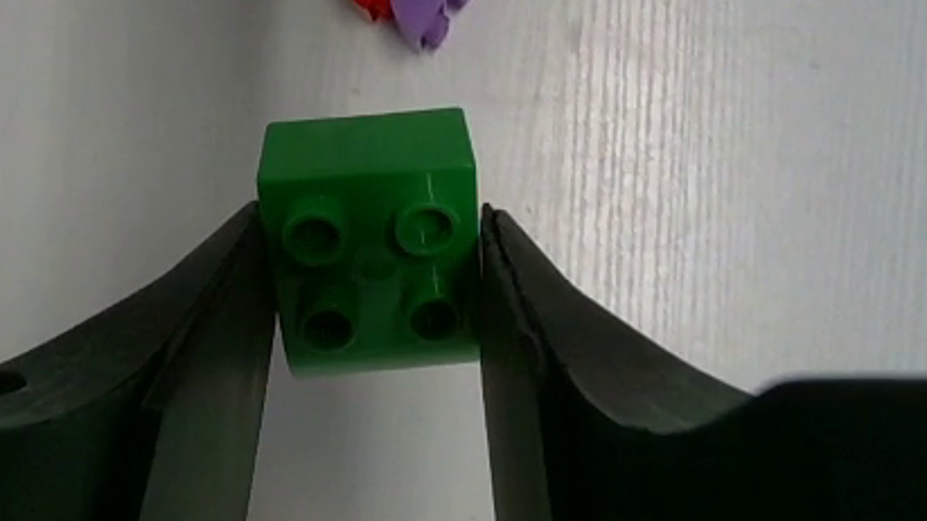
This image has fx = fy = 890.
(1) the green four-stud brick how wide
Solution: 3.1 cm.
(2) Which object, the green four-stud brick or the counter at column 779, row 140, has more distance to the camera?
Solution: The counter.
